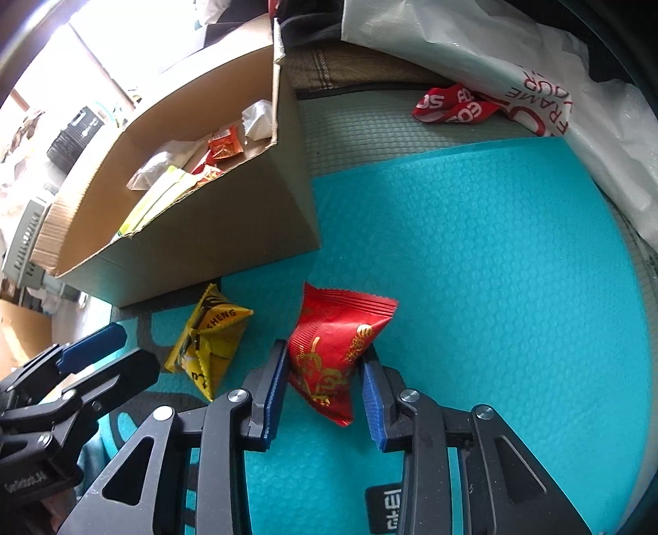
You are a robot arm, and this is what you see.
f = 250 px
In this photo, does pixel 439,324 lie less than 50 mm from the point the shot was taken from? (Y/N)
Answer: N.
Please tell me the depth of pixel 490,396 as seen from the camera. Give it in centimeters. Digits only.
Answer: 11.1
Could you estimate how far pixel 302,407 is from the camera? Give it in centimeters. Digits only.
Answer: 13.6
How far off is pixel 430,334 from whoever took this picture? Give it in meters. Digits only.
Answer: 0.133
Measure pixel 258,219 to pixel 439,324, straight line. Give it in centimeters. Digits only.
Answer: 11.7
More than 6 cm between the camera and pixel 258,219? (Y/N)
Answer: Y.
